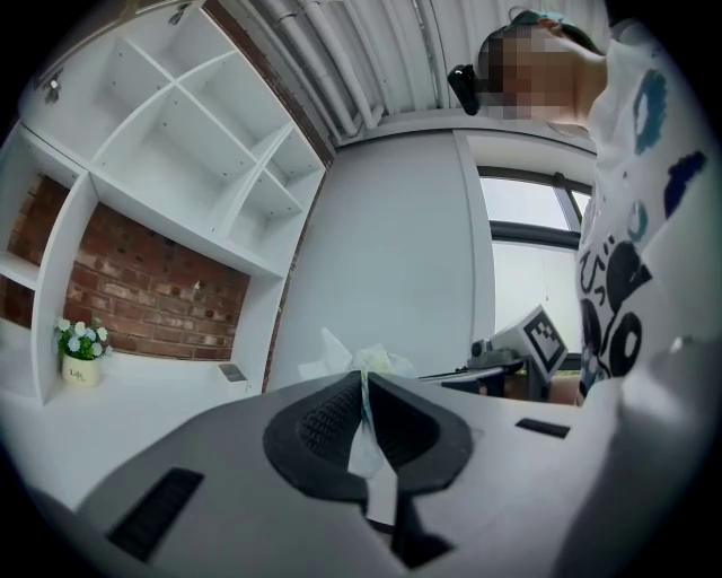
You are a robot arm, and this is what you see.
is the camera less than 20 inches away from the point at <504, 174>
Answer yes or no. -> No.
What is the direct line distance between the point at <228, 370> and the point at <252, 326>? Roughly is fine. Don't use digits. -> Nine inches.
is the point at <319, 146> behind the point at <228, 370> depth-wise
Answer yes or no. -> Yes.
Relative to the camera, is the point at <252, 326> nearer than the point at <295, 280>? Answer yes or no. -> Yes.
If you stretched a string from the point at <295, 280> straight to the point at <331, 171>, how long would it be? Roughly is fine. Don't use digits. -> Forty-one inches.
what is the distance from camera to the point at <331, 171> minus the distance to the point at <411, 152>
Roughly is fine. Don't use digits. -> Nine inches.
